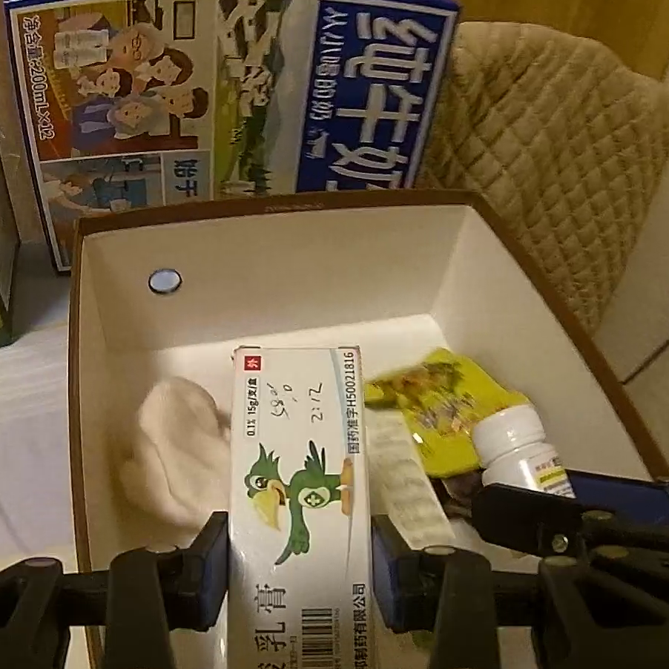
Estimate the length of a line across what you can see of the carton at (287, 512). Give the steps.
Physical span ≈ 3.7 cm
Endpoints: (229, 513), (369, 511)
Apparent span = sqrt((369 - 229)^2 + (513 - 511)^2) = 140 px
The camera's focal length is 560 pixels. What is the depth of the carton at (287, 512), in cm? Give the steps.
Depth = focal length * physical span / apparent span = 560 * 3.7 / 140 = 14.8 cm
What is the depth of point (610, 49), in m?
0.454
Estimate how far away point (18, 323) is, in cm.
37.3
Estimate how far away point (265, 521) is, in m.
0.143
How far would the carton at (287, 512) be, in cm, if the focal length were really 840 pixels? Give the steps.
Depth = focal length * physical span / apparent span = 840 * 3.7 / 140 = 22.2 cm
